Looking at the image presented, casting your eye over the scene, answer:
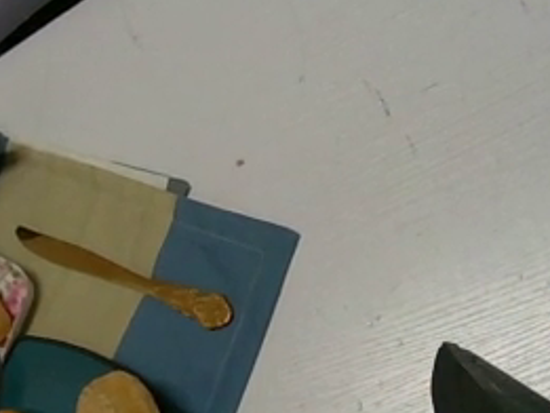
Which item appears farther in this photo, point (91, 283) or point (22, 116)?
point (22, 116)

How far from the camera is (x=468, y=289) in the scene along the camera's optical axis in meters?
0.498

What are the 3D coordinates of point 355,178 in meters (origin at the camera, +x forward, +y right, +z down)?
(0.556, 0.053, -0.018)

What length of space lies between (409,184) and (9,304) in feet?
1.109

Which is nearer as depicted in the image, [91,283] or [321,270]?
[321,270]

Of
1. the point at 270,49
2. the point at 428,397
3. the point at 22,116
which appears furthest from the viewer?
the point at 22,116

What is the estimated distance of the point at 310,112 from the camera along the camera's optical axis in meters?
0.587

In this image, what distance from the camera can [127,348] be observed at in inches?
23.65

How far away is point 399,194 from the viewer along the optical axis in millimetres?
538

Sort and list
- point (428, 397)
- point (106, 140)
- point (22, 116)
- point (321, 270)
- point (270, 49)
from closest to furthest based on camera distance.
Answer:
1. point (428, 397)
2. point (321, 270)
3. point (270, 49)
4. point (106, 140)
5. point (22, 116)

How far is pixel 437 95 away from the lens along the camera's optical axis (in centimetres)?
54.5

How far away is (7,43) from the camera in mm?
780

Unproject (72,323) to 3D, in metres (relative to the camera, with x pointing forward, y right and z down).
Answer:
(0.632, -0.157, 0.091)

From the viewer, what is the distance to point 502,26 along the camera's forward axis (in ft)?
1.765

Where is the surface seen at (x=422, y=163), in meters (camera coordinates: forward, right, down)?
(0.536, 0.094, -0.027)

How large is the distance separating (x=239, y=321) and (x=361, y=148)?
0.471 feet

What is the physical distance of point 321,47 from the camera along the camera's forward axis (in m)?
0.599

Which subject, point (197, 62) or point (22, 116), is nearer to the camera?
point (197, 62)

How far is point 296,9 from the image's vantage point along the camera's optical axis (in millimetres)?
619

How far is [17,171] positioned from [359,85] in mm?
311

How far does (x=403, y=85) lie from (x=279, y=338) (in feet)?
0.614

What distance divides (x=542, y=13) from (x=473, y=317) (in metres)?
0.195

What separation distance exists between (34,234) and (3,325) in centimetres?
7.9
